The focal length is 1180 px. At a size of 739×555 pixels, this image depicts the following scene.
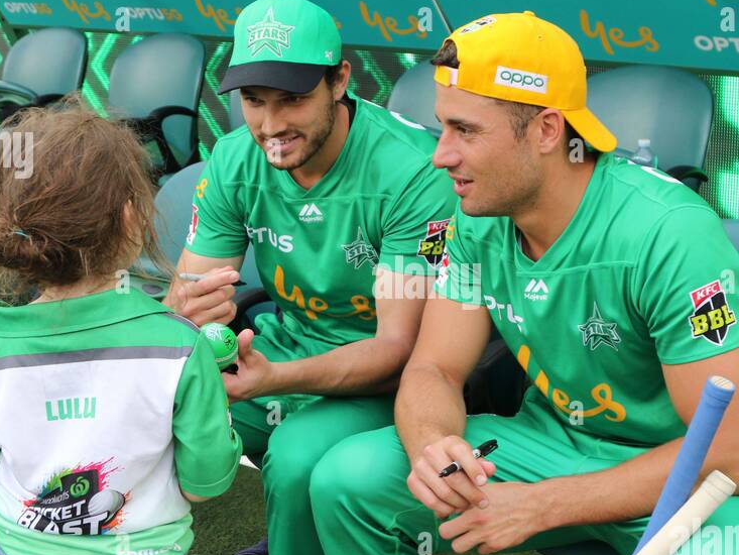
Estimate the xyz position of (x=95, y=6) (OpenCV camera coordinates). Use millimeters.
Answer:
(-1528, -1509, 6776)

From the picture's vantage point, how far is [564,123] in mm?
2281

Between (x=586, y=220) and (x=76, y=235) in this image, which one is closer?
(x=76, y=235)

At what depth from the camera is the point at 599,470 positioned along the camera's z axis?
2225 millimetres

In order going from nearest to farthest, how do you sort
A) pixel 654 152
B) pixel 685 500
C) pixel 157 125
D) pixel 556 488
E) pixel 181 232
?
1. pixel 685 500
2. pixel 556 488
3. pixel 181 232
4. pixel 654 152
5. pixel 157 125

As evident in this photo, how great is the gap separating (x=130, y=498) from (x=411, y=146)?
1267mm

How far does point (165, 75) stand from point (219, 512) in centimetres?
272

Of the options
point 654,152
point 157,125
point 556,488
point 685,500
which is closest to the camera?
point 685,500

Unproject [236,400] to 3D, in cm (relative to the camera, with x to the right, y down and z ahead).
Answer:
(-29, 26, 255)

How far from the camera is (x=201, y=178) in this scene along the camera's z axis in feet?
10.4

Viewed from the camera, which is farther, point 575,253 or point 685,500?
point 575,253

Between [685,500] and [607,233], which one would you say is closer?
[685,500]

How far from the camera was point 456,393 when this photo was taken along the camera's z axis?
245cm

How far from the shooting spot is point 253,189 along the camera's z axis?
2900 millimetres

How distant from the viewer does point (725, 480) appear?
60.8 inches

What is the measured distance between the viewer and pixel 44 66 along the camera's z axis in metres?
6.30

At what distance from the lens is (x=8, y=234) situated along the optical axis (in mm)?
1717

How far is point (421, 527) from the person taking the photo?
2333 mm

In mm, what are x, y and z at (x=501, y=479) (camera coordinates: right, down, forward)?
(270, 413, 2394)

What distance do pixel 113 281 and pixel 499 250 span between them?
2.85ft

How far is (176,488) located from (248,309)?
136cm

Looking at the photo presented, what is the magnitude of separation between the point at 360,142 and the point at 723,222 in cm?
87

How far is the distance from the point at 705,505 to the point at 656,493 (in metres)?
0.60
